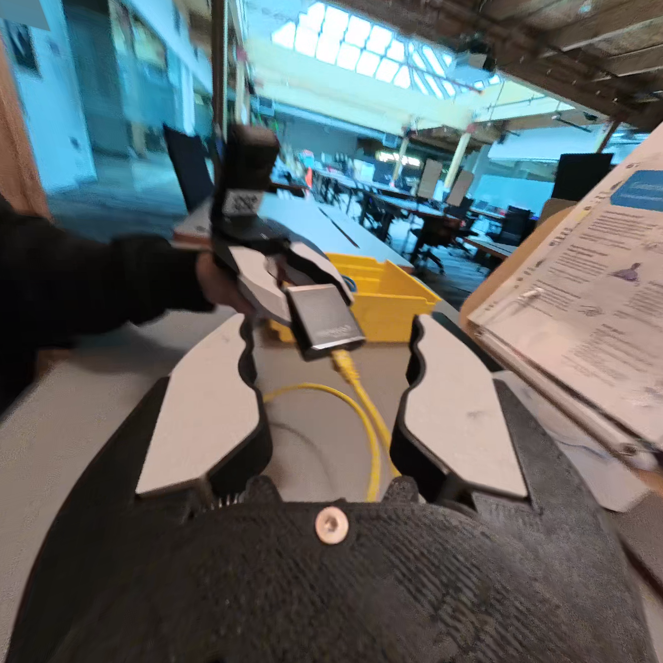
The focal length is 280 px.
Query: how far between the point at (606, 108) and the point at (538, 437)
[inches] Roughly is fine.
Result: The point at (606, 108) and the point at (538, 437) are 316 inches apart.
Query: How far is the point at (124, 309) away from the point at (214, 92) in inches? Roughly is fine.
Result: Measured point to point, the point at (124, 309) and the point at (214, 92) are 201 inches apart.
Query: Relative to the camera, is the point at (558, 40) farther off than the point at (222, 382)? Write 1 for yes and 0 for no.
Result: 1
